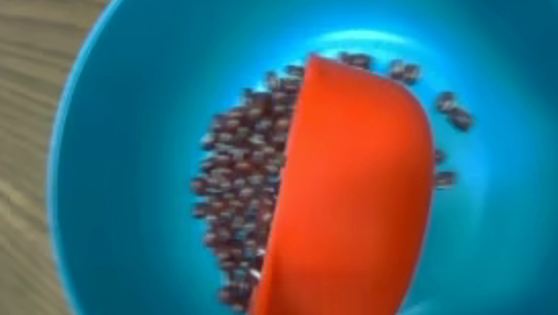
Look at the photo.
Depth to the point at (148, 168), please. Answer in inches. 9.7 in
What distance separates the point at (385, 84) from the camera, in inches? 5.1 in
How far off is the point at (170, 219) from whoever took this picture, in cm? 25.2 cm
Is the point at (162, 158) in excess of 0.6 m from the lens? nope
